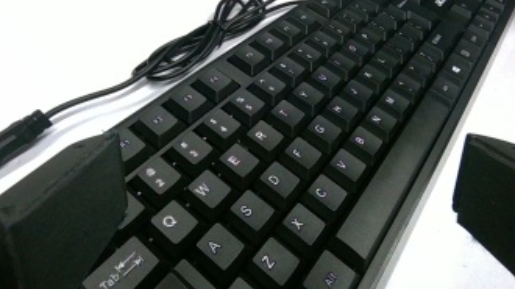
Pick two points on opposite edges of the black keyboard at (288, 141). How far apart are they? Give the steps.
True size ~ 13.0 cm
Edges: (175, 86), (415, 204)
Size in pixels = sqrt((415 - 175)**2 + (204 - 86)**2) = 267 px
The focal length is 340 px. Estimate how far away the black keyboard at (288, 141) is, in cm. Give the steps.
Depth = focal length * true size / size in pixels = 340 * 13.0 / 267 = 16.6 cm
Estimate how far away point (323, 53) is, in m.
0.210
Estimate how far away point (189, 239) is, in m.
0.127
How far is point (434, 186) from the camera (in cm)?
17.9
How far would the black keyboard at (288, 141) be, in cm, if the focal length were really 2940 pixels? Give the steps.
Depth = focal length * true size / size in pixels = 2940 * 13.0 / 267 = 143.1 cm
